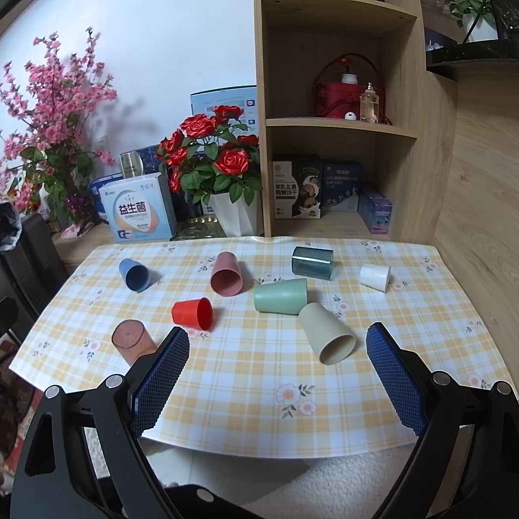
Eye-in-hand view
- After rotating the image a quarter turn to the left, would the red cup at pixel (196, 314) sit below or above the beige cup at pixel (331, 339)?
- Below.
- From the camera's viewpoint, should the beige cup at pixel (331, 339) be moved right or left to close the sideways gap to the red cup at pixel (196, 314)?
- Left.
